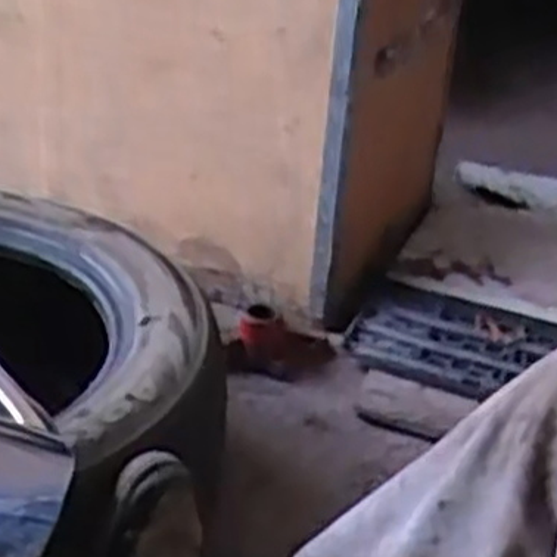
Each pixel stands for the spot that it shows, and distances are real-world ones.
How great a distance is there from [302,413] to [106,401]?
41.9cm

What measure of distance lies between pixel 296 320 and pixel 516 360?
0.29m

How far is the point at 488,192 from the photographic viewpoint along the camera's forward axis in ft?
5.47

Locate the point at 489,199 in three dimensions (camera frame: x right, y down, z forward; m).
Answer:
(0.304, -0.110, 1.660)

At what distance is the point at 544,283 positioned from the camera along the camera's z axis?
141.9cm

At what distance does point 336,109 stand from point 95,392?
0.46 m

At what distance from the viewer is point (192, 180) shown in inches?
53.32

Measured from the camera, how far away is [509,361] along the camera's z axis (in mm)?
1275

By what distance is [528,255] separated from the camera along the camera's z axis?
1532 millimetres

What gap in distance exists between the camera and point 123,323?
1005 millimetres

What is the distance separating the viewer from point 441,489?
59.0 centimetres

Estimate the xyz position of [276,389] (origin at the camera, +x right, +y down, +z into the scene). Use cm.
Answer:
(-0.3, 13.1, 129.6)

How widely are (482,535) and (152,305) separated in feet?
1.64

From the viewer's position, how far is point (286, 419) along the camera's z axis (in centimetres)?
125.0

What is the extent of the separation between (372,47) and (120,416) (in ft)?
1.75

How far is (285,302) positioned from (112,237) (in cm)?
37.4

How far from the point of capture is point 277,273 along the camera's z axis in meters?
1.42

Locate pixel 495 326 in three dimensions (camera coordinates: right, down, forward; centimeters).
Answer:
(25.7, 5.9, 134.2)
